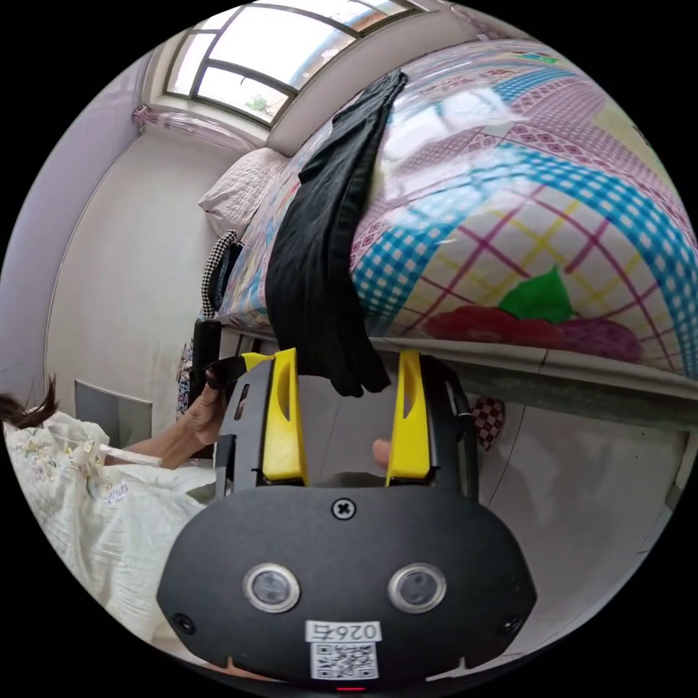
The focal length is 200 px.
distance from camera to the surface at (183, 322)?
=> Maybe 175.1 cm.
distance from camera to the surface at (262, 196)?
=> Maybe 146.6 cm.
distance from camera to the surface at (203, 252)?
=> Maybe 166.6 cm.
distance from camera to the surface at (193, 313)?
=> Maybe 180.2 cm.
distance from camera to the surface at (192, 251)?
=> Maybe 159.1 cm.
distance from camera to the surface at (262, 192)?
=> Maybe 145.9 cm.
